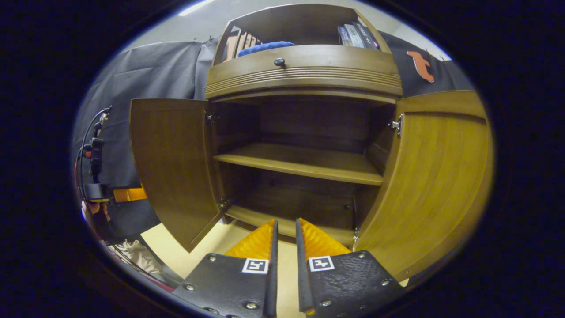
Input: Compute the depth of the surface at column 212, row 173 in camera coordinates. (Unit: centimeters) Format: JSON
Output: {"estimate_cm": 37.4}
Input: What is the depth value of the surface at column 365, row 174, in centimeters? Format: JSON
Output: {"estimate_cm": 25.6}
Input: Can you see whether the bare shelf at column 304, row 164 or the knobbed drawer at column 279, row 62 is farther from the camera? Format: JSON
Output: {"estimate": "bare shelf"}
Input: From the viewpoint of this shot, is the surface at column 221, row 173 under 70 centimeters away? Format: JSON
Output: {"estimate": true}
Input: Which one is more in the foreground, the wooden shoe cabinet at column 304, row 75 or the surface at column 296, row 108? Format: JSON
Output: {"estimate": "wooden shoe cabinet at column 304, row 75"}
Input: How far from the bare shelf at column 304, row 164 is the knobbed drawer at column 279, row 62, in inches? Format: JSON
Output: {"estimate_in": 9.9}
